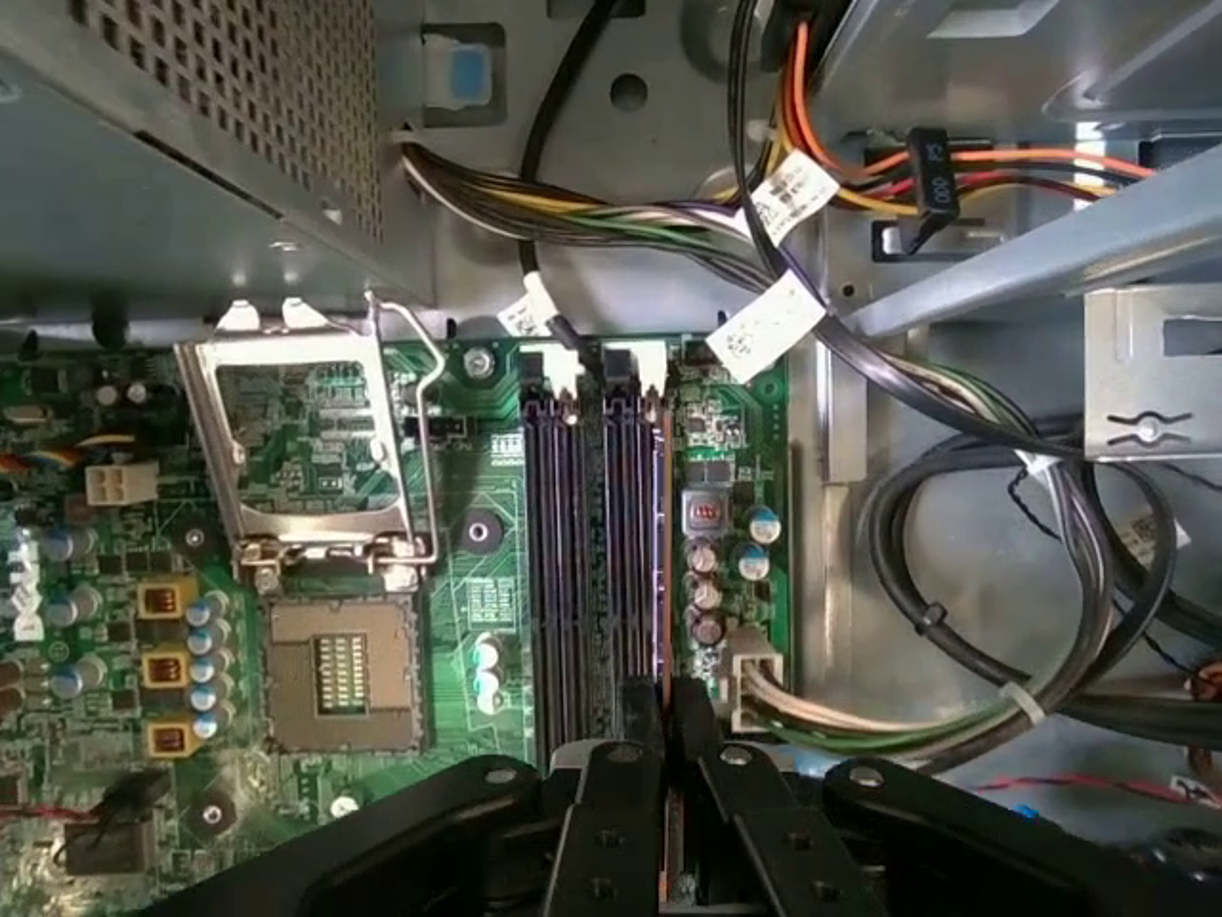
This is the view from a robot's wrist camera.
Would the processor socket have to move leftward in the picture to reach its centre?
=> No.
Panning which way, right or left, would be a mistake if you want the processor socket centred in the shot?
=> Right.
